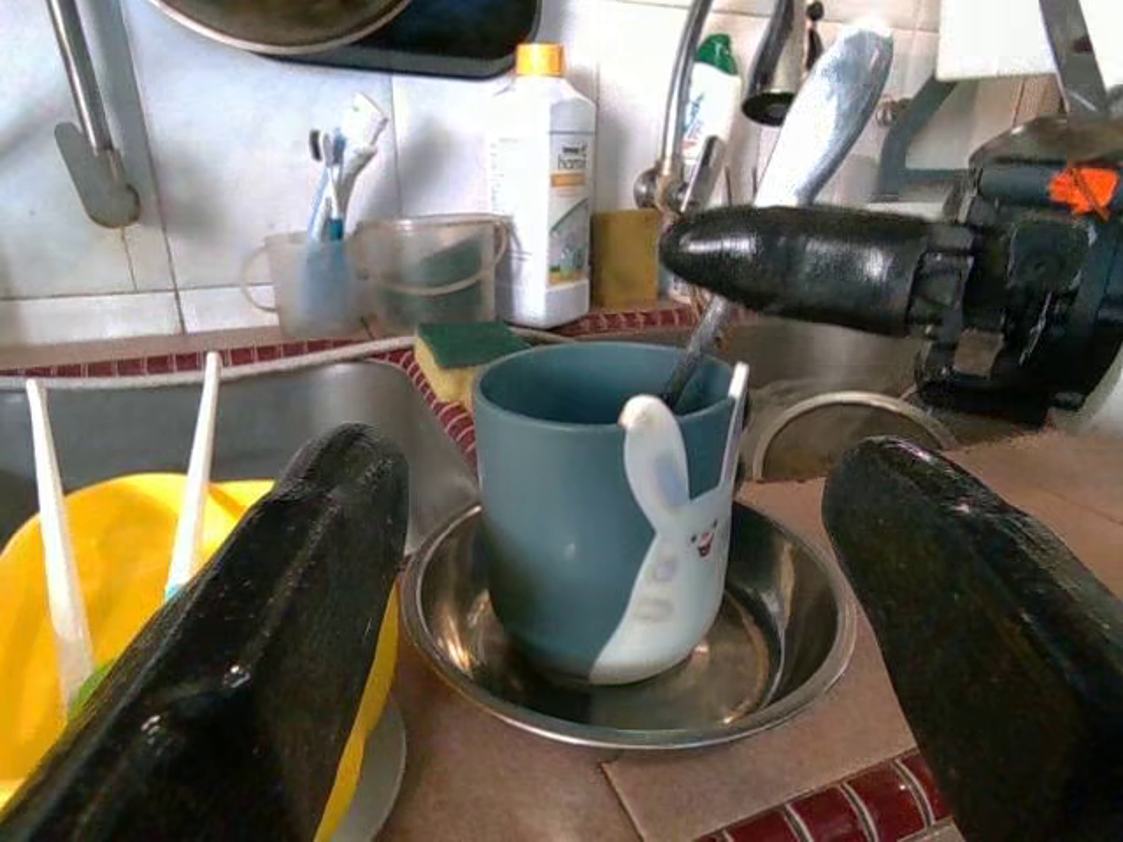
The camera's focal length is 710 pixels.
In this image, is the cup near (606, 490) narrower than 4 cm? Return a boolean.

False

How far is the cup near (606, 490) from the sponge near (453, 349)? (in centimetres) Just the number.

30.7

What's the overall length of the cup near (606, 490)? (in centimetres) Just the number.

11.8

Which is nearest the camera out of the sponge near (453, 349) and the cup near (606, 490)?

cup

